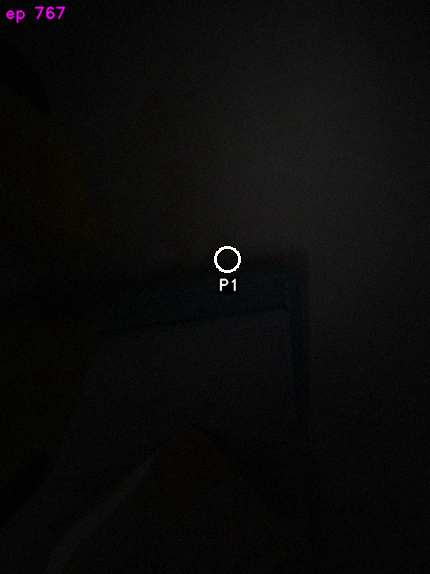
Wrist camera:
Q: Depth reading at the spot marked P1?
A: Roughly 9.7 centimeters.
